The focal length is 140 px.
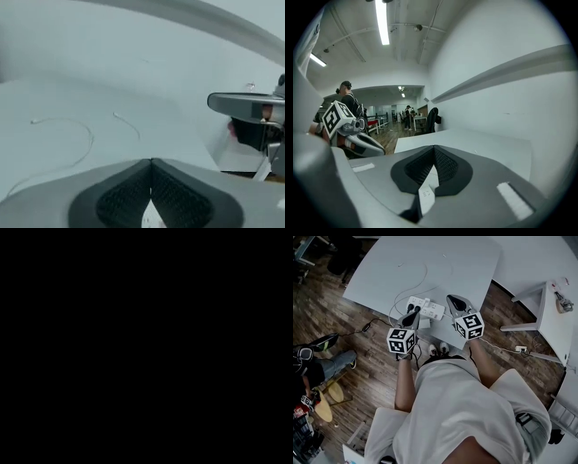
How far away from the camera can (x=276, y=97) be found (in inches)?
5.80

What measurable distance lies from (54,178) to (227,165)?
164.5 cm

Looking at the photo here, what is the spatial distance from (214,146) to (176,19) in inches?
47.44

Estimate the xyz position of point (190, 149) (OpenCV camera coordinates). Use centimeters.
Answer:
(18.1, 13.9, 53.1)

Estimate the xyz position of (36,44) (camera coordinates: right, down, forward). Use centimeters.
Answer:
(-97.8, -59.9, 104.5)

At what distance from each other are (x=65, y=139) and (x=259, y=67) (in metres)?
1.48

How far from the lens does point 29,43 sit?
104.3 cm

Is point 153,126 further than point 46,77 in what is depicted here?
No

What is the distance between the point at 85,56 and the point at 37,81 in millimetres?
463

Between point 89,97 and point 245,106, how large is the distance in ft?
2.41

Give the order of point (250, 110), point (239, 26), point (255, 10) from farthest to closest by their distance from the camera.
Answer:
point (239, 26)
point (255, 10)
point (250, 110)

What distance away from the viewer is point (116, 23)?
0.96 metres

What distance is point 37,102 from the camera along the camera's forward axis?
55.2 centimetres

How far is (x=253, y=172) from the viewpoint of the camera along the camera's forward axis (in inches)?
58.16

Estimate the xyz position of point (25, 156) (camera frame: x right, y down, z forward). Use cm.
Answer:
(-29.5, 11.6, 30.9)

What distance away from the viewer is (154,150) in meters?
0.48

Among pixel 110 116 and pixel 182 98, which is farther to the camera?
pixel 182 98

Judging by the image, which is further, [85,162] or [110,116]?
[110,116]

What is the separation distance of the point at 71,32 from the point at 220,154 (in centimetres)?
179.5

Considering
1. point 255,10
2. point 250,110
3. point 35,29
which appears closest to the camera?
point 250,110

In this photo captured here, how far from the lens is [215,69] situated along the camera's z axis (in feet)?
3.41

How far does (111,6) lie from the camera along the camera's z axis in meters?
0.91

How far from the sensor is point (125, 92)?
0.99 m
